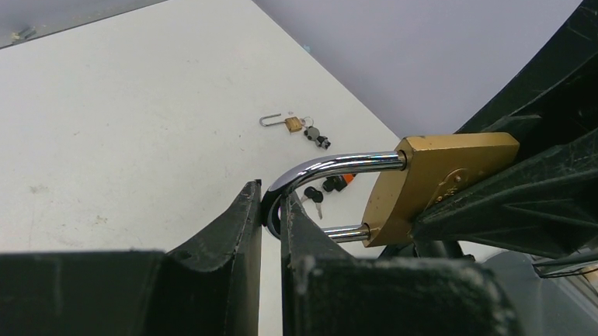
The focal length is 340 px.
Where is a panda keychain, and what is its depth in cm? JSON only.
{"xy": [311, 133], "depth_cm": 68.6}
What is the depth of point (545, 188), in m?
0.12
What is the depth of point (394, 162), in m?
0.13
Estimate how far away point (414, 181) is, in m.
0.13
